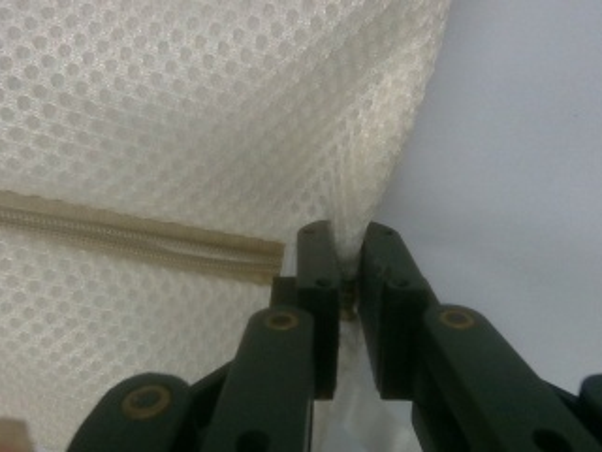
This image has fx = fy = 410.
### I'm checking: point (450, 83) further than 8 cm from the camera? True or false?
true

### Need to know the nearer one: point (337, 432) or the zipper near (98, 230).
the zipper near (98, 230)

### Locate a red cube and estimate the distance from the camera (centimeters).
This photo doesn't show any red cube.

